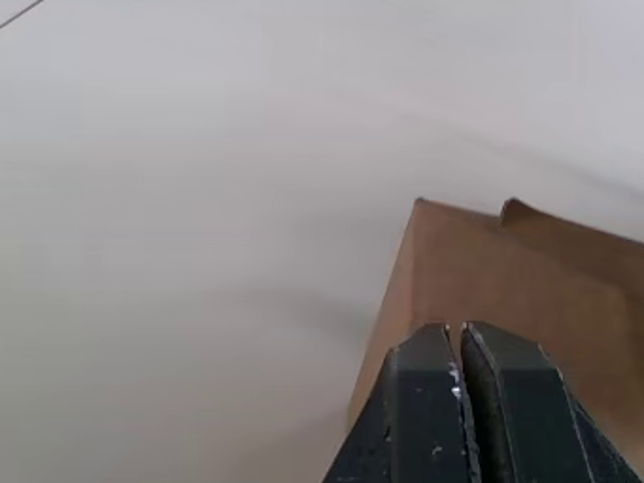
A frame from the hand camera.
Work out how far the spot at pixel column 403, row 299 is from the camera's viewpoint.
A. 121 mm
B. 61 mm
A
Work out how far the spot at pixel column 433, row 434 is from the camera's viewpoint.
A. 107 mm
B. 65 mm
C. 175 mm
B
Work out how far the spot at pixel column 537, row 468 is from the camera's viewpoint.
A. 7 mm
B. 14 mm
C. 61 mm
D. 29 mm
C
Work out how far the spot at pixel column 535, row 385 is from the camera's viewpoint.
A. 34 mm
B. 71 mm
B
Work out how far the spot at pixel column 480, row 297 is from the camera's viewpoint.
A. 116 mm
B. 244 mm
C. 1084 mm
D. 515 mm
A
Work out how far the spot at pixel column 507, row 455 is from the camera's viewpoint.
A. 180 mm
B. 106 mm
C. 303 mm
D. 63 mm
D
